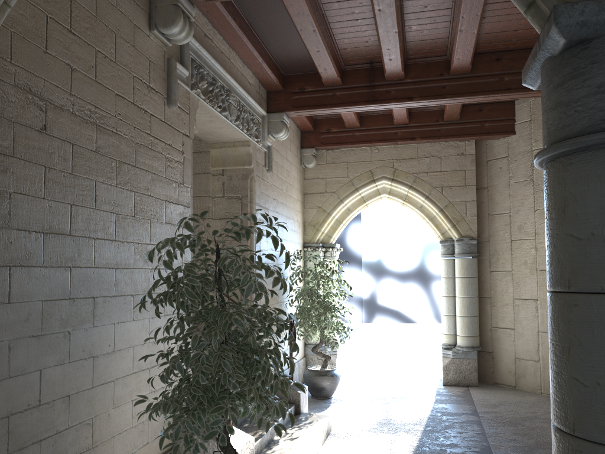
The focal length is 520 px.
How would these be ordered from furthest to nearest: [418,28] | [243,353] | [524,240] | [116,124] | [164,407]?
[524,240] > [418,28] > [116,124] > [243,353] > [164,407]

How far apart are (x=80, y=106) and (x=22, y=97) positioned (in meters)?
0.35

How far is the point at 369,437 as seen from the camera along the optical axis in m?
4.26

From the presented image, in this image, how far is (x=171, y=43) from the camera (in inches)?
124

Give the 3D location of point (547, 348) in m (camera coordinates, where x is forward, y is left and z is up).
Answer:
(5.69, -2.67, -1.05)

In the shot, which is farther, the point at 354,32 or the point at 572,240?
the point at 354,32

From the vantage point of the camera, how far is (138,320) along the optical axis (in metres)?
2.79

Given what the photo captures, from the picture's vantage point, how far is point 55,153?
85.8 inches

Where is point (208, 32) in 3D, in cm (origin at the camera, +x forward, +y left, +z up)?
(379, 68, 158)

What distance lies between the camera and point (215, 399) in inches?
88.3

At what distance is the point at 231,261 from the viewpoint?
7.19 ft

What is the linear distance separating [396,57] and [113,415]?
3.51 m

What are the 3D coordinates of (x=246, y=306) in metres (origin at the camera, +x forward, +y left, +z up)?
(2.75, 0.30, -0.29)

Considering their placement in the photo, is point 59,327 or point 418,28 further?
point 418,28

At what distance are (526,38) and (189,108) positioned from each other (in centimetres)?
299

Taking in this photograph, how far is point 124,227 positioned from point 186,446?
115cm

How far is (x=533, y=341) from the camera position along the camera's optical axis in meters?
5.83

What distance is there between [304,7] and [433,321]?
5.69m

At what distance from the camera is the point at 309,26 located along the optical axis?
3.85 meters

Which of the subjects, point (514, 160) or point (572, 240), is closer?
point (572, 240)

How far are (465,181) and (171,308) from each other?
4350 mm

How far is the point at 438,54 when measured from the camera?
4.78 meters

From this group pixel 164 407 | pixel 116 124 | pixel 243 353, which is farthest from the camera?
pixel 116 124
